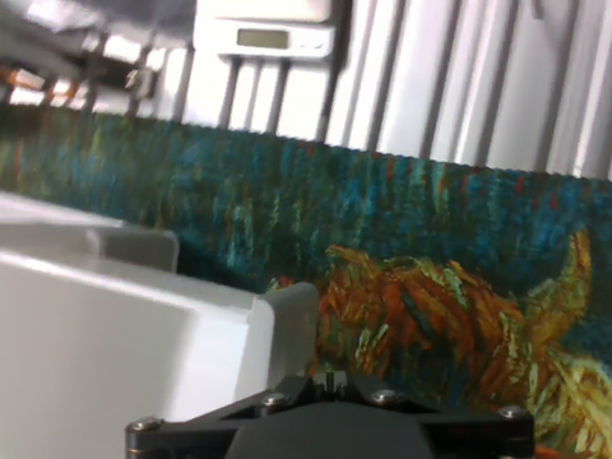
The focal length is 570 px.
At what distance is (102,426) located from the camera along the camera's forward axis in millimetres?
319

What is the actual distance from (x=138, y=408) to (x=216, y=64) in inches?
10.41

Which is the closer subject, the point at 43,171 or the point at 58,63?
the point at 58,63

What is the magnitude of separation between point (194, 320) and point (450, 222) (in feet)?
0.643

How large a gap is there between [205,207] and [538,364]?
0.270 meters

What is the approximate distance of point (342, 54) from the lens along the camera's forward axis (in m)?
0.429

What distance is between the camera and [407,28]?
1.367 feet

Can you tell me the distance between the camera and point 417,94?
1.359 ft

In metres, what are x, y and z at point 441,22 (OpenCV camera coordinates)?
(0.098, -0.149, 0.410)

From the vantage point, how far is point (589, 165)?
1.254ft

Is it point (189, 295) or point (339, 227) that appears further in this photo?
point (339, 227)

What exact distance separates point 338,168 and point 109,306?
0.644 feet

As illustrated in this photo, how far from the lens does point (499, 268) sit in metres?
0.394

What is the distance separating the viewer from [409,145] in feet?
1.362

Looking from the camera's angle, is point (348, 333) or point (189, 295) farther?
point (348, 333)

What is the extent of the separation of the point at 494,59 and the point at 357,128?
10.8cm

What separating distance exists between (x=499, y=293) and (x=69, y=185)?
35.0 cm

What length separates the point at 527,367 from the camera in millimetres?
388

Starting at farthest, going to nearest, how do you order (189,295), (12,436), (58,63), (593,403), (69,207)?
1. (69,207)
2. (58,63)
3. (593,403)
4. (12,436)
5. (189,295)

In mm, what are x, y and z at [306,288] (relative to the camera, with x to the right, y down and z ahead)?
(0, 32, 310)

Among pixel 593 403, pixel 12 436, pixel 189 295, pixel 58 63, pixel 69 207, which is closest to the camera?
pixel 189 295

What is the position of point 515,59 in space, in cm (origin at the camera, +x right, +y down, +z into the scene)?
(14.7, -11.9, 39.6)

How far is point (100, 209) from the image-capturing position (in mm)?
480
